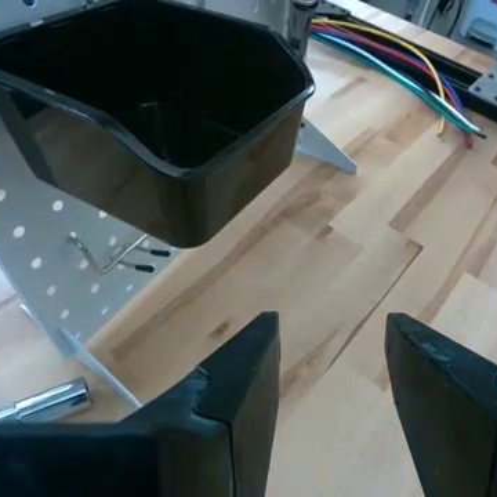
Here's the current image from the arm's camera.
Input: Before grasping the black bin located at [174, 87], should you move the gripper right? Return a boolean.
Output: False
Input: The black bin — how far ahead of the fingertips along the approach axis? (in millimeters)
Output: 156 mm ahead.
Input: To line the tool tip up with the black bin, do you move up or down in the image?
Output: Up, in the image.
